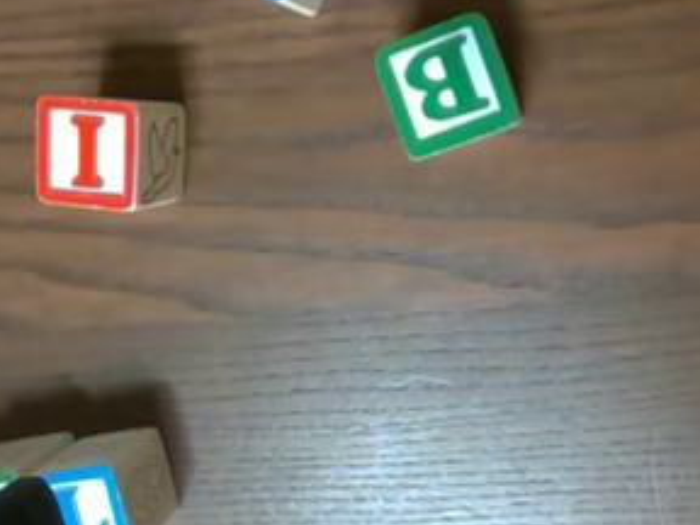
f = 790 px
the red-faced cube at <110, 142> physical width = 1.5 inches
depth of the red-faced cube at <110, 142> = 8.5 inches
